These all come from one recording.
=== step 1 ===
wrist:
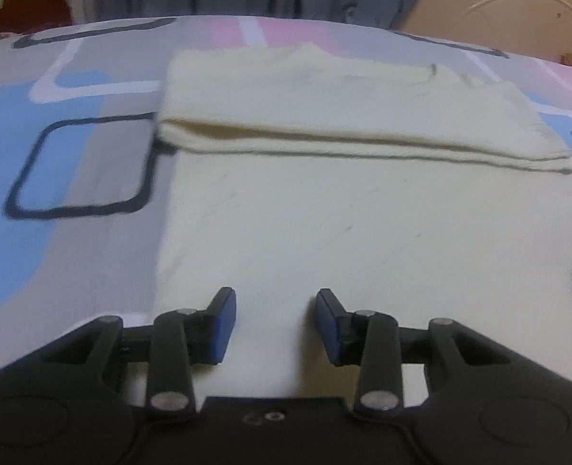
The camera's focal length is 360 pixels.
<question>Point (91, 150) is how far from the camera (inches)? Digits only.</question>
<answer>8.1</answer>
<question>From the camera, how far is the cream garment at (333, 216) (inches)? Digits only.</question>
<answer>7.2</answer>
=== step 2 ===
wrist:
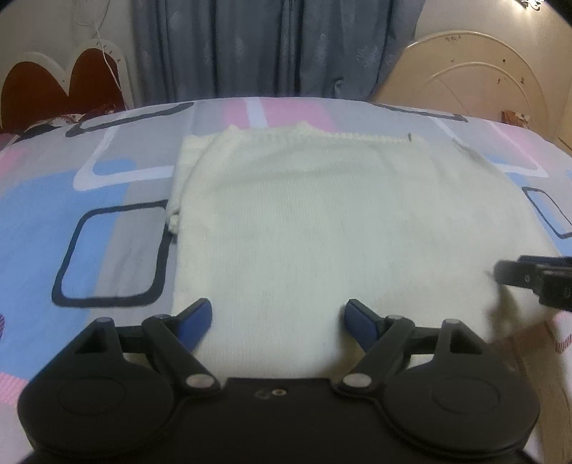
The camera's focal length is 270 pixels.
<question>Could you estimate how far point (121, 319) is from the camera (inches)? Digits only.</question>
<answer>5.6</answer>
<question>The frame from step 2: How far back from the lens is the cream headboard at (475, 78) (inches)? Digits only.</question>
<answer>38.7</answer>
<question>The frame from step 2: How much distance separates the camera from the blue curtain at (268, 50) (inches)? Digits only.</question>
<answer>37.7</answer>
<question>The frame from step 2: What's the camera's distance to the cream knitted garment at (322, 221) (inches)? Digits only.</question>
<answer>7.8</answer>
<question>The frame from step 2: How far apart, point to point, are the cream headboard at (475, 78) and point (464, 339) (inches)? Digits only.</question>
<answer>66.8</answer>
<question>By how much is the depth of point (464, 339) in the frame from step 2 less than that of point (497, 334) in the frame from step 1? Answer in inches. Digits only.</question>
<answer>2.7</answer>
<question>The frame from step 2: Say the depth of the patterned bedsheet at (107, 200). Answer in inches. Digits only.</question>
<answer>8.6</answer>
